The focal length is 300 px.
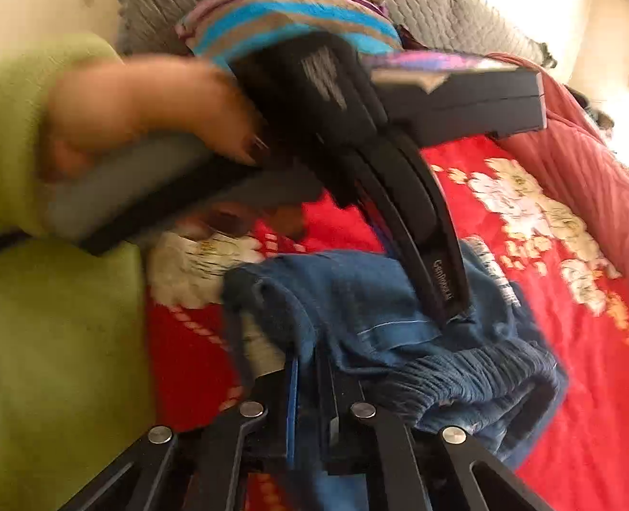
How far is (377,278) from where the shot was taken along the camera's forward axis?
16.0 centimetres

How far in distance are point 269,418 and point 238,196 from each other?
0.079 metres

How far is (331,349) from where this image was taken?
0.405 ft

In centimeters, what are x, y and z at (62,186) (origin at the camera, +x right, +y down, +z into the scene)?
(-9.7, -3.0, 8.0)

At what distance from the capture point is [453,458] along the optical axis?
52 millimetres

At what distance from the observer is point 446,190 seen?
0.353 metres

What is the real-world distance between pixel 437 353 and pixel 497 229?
260 mm

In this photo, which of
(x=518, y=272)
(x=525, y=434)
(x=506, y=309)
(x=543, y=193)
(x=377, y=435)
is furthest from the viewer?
(x=543, y=193)

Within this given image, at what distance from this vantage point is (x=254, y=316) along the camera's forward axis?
0.460 ft

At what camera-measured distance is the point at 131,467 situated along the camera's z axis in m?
0.047

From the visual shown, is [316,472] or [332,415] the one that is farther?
[316,472]

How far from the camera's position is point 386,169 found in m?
0.078

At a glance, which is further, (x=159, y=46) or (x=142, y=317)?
(x=159, y=46)

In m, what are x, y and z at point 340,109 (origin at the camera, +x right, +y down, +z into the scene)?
(0.007, -0.037, 0.068)

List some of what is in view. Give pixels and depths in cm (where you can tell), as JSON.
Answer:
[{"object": "striped cloth", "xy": [289, 16]}, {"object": "pants", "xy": [356, 299], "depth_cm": 14.6}]

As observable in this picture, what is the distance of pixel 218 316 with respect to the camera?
0.166m

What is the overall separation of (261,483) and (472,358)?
0.122 meters

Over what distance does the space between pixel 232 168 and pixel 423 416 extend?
0.128m
